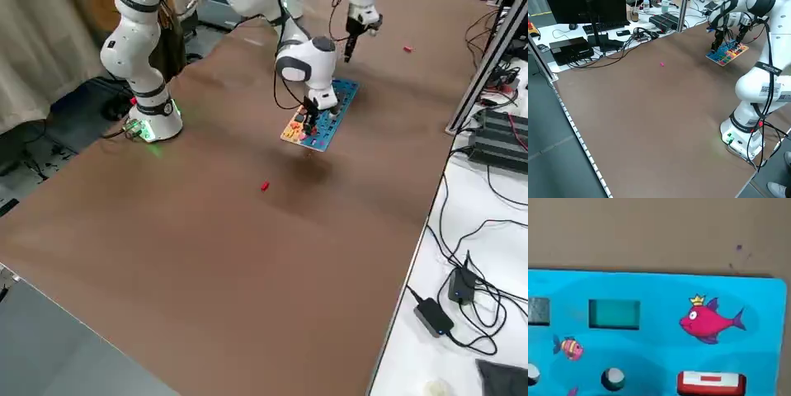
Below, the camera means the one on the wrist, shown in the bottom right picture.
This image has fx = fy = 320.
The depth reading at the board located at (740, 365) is 15.4 centimeters.
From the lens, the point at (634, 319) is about 15.5 centimeters away.
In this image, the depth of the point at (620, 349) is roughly 15.5 centimeters.
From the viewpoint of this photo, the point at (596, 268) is 15.6 centimeters away.
